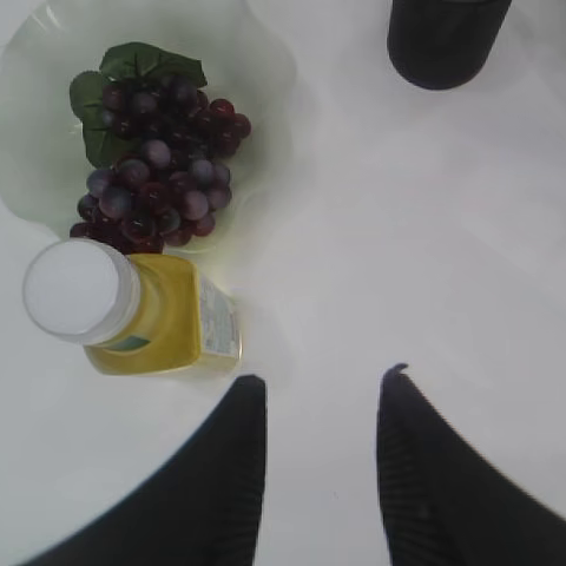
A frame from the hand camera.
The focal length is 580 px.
Prompt: How far left or right should I steer the arm to line up with the plate located at x=15, y=130?
Response: Left by 21.2 centimetres

Prompt: Point the gripper at the plate located at x=15, y=130: going by the camera picture, up or down?
Response: Up

Prompt: Would the gripper still be short of the plate located at x=15, y=130 after advancing 69 centimetres in the direction it points? (yes/no)
Response: No

